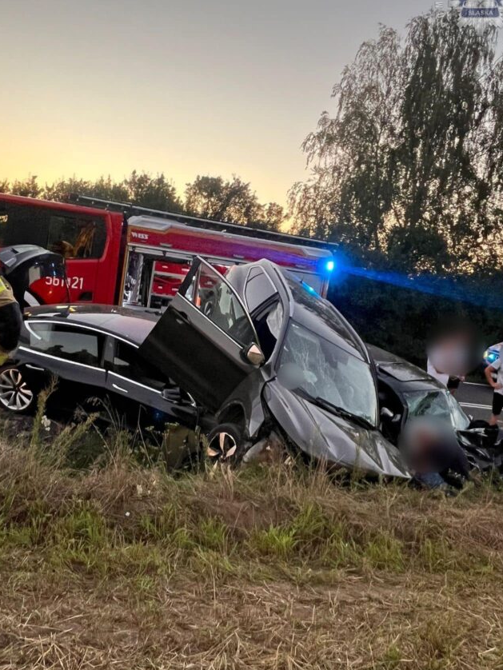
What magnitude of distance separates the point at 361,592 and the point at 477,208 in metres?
22.8

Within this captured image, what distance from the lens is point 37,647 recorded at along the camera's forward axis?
2491 mm

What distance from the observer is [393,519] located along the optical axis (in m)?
4.26

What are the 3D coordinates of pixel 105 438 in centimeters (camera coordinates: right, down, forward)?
(-136, 97, 685)

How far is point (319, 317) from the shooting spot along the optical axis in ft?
22.8

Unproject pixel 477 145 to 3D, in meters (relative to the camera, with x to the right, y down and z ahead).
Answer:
(7.49, -6.29, 24.57)

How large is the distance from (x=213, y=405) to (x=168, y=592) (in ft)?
10.5

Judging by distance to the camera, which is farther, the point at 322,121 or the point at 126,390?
the point at 322,121

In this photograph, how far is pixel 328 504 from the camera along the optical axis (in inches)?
168

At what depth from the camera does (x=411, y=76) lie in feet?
79.5

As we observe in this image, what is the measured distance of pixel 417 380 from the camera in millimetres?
8073

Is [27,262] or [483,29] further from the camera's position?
[483,29]

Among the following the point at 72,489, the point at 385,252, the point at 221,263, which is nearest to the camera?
the point at 72,489

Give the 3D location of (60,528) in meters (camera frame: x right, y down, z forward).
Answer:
(-0.97, 0.98, 3.70)

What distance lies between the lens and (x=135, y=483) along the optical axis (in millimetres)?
4284

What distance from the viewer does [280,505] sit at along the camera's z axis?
4.28m

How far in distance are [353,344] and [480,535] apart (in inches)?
118

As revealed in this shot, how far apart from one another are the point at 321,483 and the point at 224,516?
0.85m

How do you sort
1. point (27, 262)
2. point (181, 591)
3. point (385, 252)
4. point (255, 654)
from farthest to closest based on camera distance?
point (385, 252) > point (27, 262) > point (181, 591) > point (255, 654)

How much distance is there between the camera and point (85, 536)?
3697mm

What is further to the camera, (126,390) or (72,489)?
(126,390)

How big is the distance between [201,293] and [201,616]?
4.29m

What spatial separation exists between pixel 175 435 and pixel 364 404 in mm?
1724
